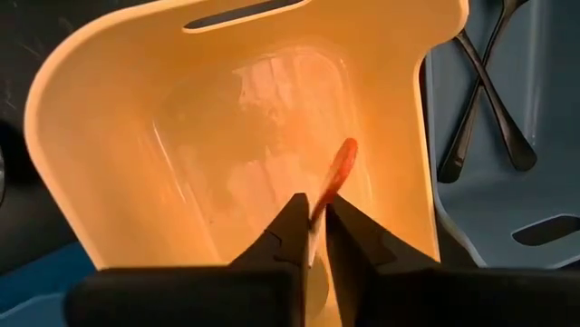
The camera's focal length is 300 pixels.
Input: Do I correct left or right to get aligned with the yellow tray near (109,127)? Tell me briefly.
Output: Left for the yellow tray near (109,127).
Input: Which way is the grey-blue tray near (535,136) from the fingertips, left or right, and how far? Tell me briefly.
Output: 170 millimeters right, approximately.
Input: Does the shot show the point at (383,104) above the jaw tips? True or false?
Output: True.
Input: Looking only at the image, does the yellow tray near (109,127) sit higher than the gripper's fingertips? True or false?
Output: True.
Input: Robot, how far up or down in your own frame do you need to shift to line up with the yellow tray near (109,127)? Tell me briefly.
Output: 29 millimeters up relative to the gripper axis.
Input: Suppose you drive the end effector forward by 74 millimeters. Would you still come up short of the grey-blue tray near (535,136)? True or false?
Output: true
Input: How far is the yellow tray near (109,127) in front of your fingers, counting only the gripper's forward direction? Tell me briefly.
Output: 13 millimeters along the approach axis.
